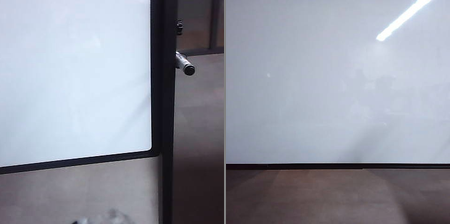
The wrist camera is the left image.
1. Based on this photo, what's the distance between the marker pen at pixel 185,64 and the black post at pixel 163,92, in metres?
0.058
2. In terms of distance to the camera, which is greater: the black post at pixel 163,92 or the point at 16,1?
black post at pixel 163,92
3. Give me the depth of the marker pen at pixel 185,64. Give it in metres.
0.440
